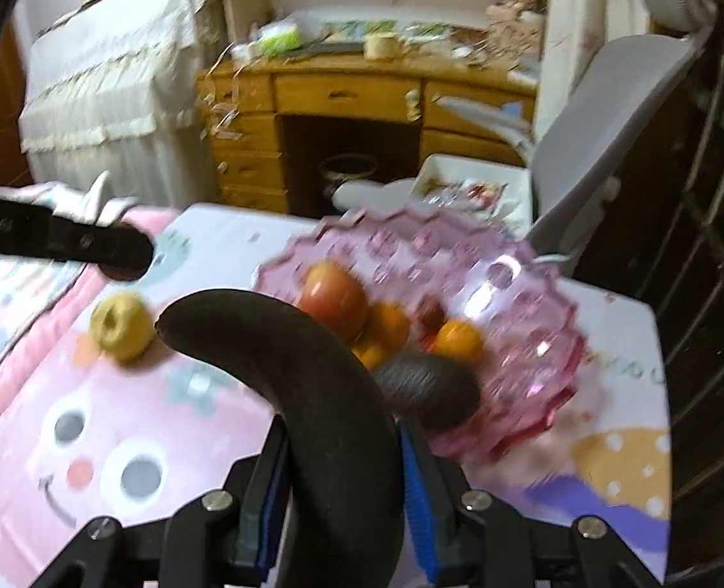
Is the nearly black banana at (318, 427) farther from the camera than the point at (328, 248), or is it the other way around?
That's the point at (328, 248).
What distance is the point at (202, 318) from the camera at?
It's about 12.4 cm away.
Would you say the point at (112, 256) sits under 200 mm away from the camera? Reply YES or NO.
YES.
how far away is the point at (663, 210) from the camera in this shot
It's about 59.7 cm away.
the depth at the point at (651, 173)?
58.6 cm.
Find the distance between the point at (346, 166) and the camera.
Its depth is about 160.3 cm.
